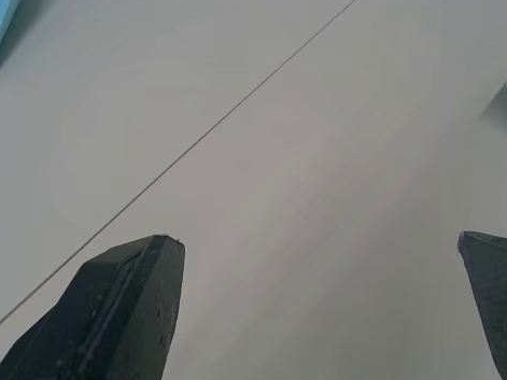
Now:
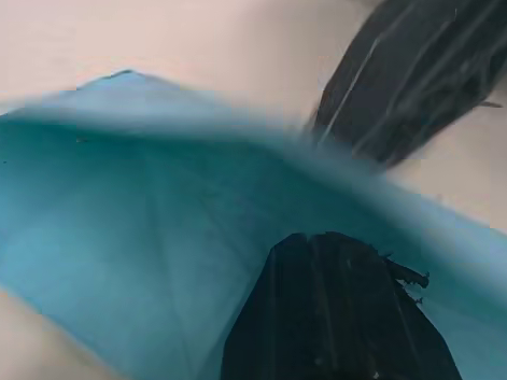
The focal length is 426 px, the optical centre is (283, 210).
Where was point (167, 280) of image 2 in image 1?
out of view
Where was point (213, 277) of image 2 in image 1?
out of view
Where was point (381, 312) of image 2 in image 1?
on the gripper
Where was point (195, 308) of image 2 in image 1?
out of view
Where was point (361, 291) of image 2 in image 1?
on the gripper
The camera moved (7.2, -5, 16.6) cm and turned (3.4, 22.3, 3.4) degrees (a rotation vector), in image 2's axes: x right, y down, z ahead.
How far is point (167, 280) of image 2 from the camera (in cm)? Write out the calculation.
In image 1: out of view, so can't triangulate
Depth by eye ~ 9.2 cm
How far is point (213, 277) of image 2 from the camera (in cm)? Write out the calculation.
In image 1: out of view, so can't triangulate
Depth by eye ~ 9.2 cm
